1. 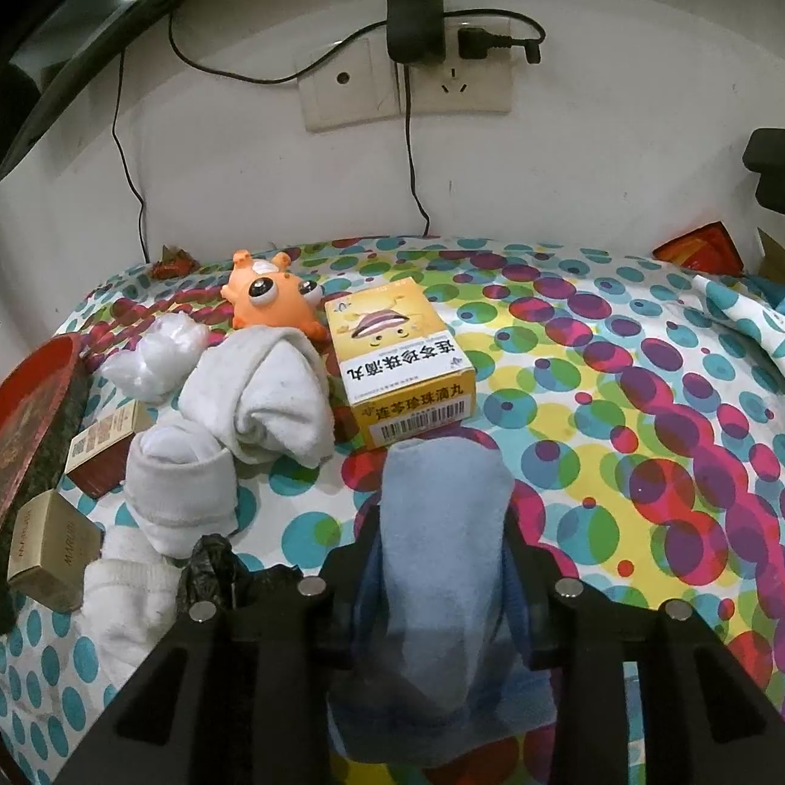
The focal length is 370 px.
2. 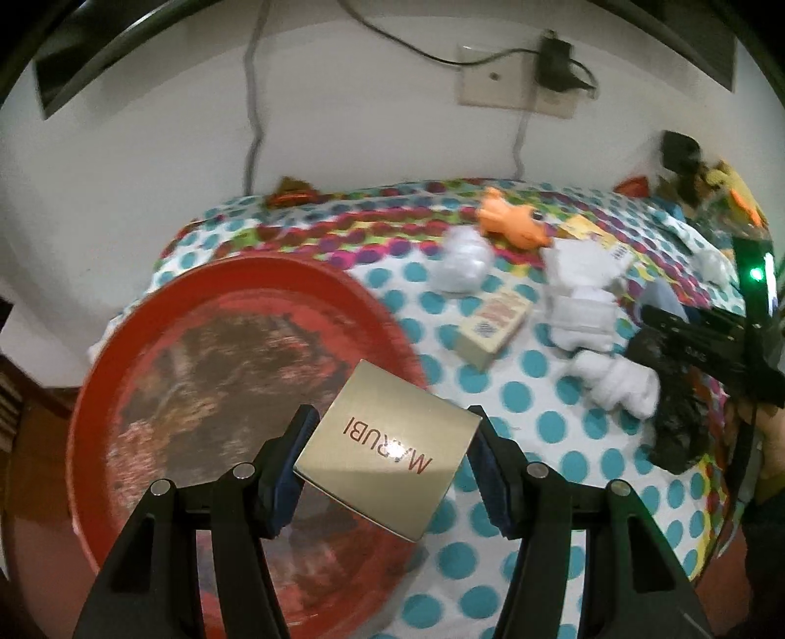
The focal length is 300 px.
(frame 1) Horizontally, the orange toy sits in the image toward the left.
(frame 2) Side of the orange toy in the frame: right.
